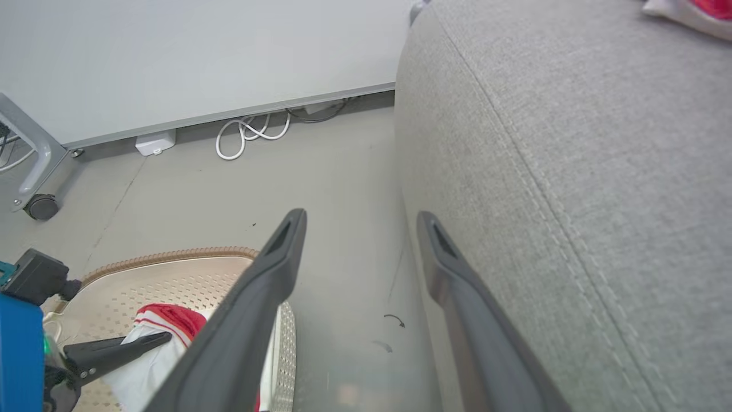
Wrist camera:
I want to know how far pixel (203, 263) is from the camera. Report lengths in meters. The depth is 0.356 m.
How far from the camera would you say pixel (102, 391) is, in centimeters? Pixel (102, 391) sits about 32.5 cm away.
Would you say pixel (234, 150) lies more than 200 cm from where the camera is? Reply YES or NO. NO.
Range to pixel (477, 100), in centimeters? Pixel (477, 100) sits about 18.7 cm away.
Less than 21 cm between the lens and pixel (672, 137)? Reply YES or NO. YES.
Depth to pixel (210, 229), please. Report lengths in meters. It's roughly 0.566 m from the lens.
